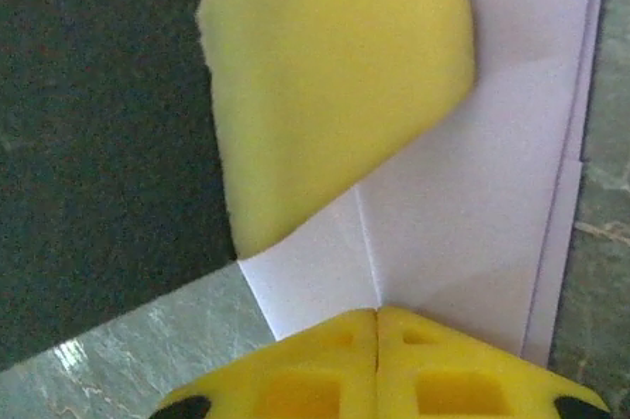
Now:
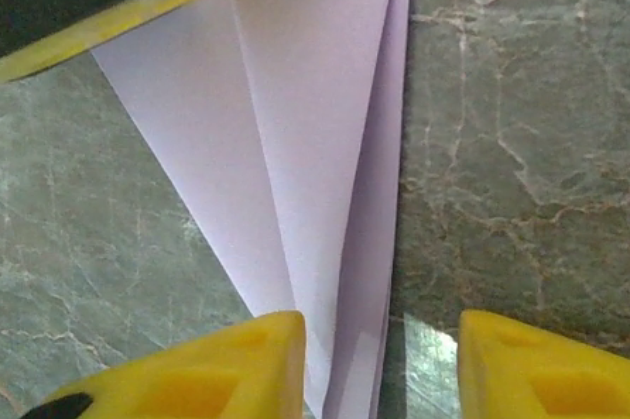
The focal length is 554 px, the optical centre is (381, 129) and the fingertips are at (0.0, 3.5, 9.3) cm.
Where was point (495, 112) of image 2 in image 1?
out of view
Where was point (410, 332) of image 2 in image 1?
out of view
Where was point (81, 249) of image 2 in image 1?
[179, 350]
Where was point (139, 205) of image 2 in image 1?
[237, 330]
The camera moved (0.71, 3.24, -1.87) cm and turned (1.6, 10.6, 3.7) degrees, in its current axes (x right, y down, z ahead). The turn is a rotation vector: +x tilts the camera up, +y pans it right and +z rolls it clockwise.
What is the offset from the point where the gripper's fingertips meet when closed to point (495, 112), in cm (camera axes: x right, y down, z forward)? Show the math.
In image 1: out of view, so can't triangulate
Depth by eye ≈ 9.0 cm
Right of the camera = (x − centre x) × depth / focal length = (495 − 381) × 9.0 / 554 = 1.9 cm
Down from the camera = (y − centre y) × depth / focal length = (112 − 129) × 9.0 / 554 = -0.3 cm
Offset = (right, down, depth) − fingertips = (1.9, -0.3, 9.0) − (0.0, 3.5, 9.3) = (1.9, -3.8, -0.3) cm
Is that point where the fingertips would close? no
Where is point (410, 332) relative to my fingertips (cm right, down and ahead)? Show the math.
In image 1: out of view, so can't triangulate
Depth by eye ≈ 10.3 cm
Right of the camera = (x − centre x) × depth / focal length = (410 − 381) × 10.3 / 554 = 0.5 cm
Down from the camera = (y − centre y) × depth / focal length = (332 − 129) × 10.3 / 554 = 3.8 cm
Offset = (right, down, depth) − fingertips = (0.5, 3.8, 10.3) − (0.0, 3.5, 9.3) = (0.5, 0.3, 1.0) cm
Is that point where the fingertips would close? maybe
